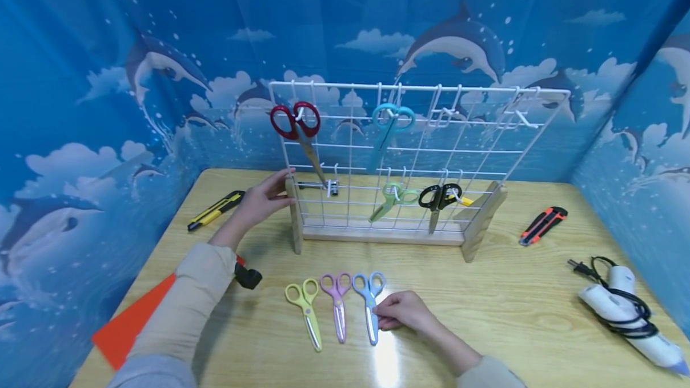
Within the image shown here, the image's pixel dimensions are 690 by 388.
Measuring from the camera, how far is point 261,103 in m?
0.606

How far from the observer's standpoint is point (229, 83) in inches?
22.54

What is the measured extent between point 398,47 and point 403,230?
1.276 ft

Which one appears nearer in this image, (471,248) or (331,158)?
(471,248)

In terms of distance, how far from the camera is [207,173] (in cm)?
72.1

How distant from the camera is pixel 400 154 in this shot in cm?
67.8

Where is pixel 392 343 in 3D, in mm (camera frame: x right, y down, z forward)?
(81, 281, 458)

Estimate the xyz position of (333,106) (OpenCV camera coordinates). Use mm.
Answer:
(-24, -210, 593)

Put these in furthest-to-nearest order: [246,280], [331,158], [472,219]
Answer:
[331,158], [472,219], [246,280]

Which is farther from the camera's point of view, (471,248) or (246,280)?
(471,248)

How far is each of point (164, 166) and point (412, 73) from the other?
556 millimetres

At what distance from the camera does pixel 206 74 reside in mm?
561

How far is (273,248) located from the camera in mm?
582

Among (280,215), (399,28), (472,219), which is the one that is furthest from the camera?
(280,215)

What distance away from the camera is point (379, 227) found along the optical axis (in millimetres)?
584

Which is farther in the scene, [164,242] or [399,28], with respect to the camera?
[164,242]

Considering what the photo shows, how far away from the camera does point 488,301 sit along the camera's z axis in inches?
19.87

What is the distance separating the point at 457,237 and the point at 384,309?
8.95 inches

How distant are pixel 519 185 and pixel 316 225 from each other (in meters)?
0.568

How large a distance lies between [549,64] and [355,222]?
19.60 inches

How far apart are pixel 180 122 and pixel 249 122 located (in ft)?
0.556

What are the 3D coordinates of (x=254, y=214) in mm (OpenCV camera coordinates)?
(-145, 37, 431)

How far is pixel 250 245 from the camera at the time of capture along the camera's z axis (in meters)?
0.584
